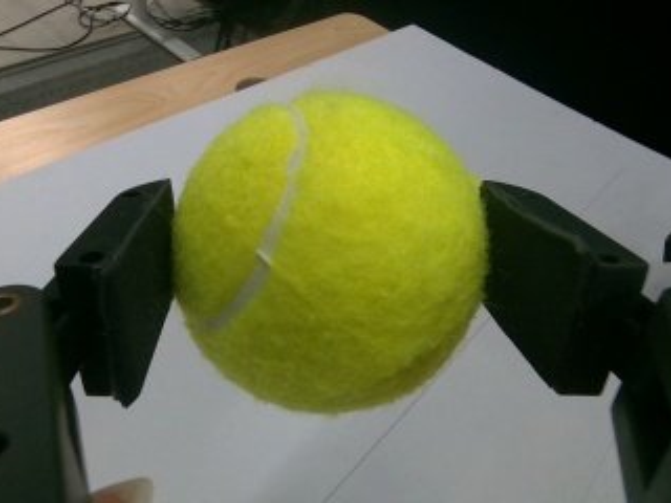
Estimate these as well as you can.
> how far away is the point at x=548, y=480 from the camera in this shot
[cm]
25.0 centimeters
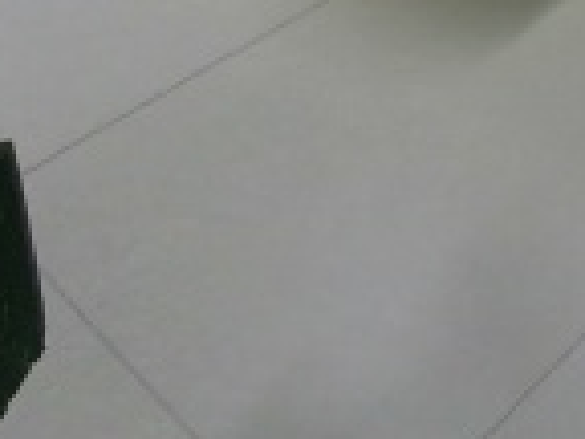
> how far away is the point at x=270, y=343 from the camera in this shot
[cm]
14.8 centimeters
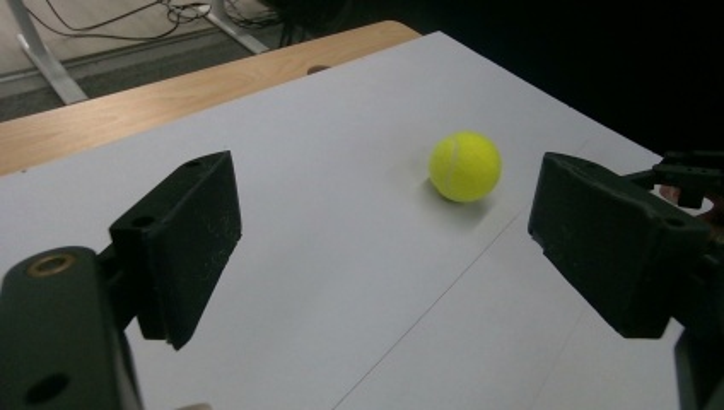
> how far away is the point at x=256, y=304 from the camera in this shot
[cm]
26.3 centimeters
